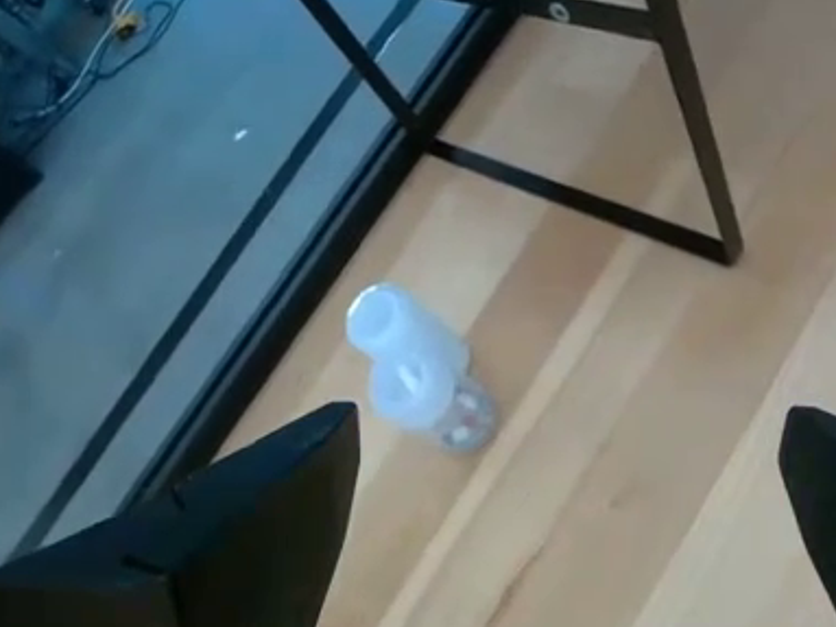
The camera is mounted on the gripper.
Query: Is the white bottle near <396, 328> sitting left or right of the fingertips? Reply in plain English.
Result: Compared with the jaws, the white bottle near <396, 328> is off to the left.
Query: Estimate the straight-line distance from the gripper tips to the white cap near <409, 381>. Reply in plain English.
Result: Measured from the fingertips, the white cap near <409, 381> is 187 millimeters away.
Query: What forward distance along the tool axis separates the fingertips from the white bottle near <396, 328>? Reply in plain English.
Result: In the pointing direction, the distance still to close between the jaws and the white bottle near <396, 328> is 188 millimeters.
